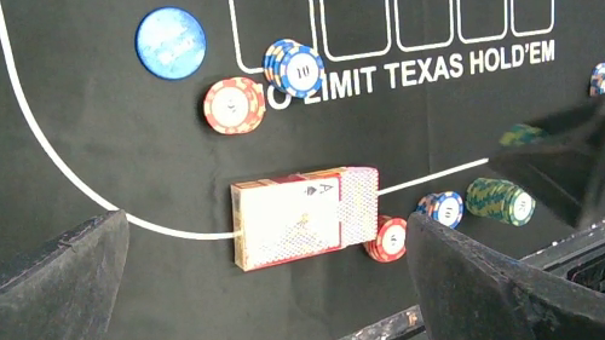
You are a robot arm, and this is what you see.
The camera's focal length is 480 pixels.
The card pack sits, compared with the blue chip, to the right in the photo.
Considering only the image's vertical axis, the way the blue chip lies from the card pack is up.
